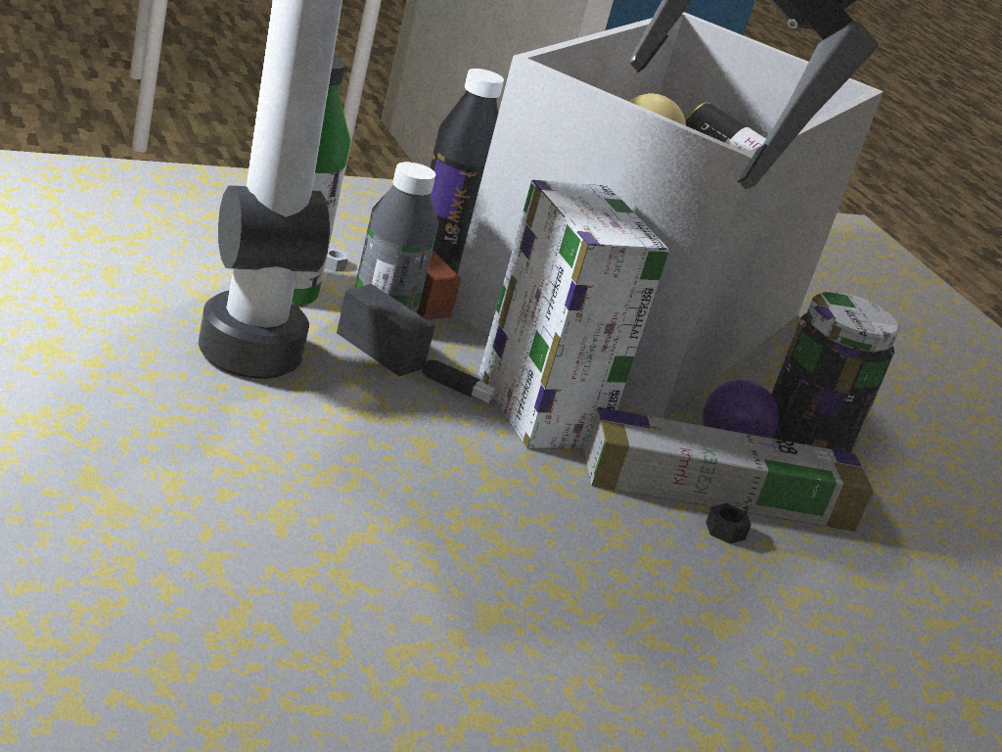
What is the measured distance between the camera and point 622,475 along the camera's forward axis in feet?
3.439

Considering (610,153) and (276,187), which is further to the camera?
(610,153)

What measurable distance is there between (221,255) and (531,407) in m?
0.241

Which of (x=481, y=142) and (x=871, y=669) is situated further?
(x=481, y=142)

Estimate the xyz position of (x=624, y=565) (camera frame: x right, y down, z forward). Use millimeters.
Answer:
(80, 122, 978)

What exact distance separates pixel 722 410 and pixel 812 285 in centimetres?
40.0

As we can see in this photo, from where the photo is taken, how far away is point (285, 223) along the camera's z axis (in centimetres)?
102.1

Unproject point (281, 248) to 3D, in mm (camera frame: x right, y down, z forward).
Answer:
(-149, -86, 1023)

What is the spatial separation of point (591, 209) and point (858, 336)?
0.730 feet

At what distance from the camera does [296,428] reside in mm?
1023

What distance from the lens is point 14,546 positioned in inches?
33.37

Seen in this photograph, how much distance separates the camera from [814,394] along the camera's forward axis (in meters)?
1.129

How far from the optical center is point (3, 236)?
3.793ft

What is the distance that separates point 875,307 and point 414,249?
35.2 cm

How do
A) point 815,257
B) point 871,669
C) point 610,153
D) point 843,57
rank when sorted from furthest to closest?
point 815,257
point 610,153
point 871,669
point 843,57

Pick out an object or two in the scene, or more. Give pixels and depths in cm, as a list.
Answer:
- plug [458, 380]: 111.2 cm

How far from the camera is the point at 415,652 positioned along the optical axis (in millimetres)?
853

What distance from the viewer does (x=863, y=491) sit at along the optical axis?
3.501ft
